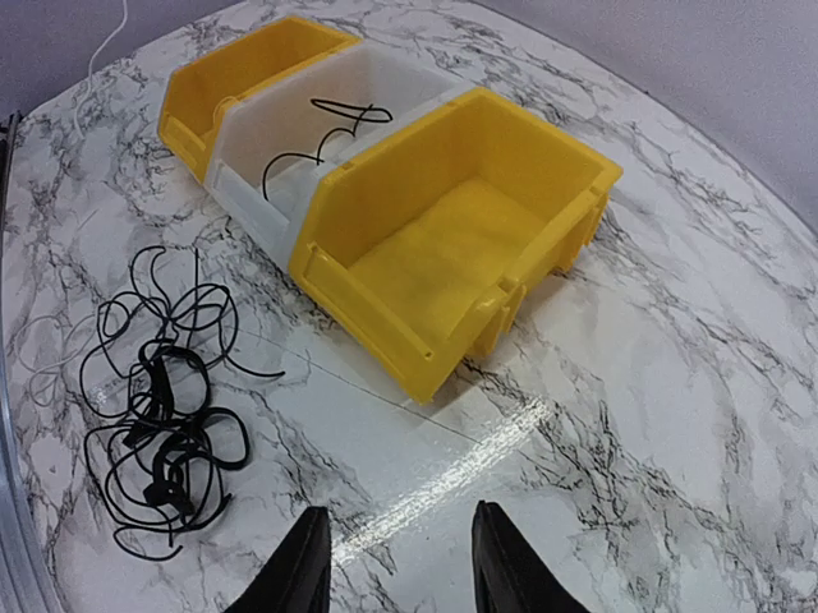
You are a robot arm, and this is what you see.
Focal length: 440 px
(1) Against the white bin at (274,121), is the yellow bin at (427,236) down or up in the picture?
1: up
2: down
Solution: 2
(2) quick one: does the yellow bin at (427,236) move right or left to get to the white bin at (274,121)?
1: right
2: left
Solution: 2
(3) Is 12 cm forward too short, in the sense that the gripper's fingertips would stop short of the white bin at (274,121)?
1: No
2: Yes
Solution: 2
